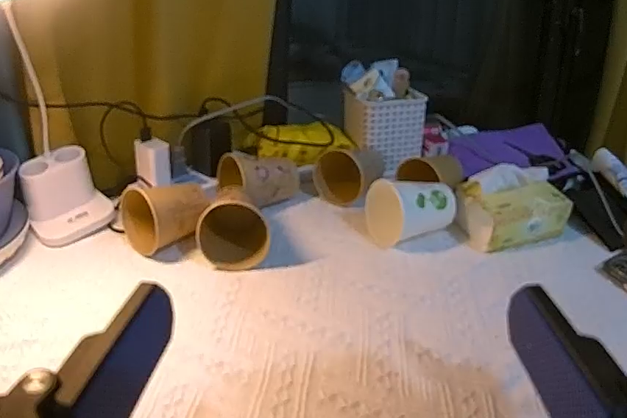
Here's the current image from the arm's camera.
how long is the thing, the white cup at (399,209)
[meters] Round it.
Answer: 0.10 meters
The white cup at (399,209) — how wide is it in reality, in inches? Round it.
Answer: 2 inches
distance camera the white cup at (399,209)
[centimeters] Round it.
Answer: 46 centimeters
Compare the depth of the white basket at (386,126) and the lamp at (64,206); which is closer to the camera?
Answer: the lamp
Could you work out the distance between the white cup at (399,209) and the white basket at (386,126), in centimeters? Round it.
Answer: 20 centimeters
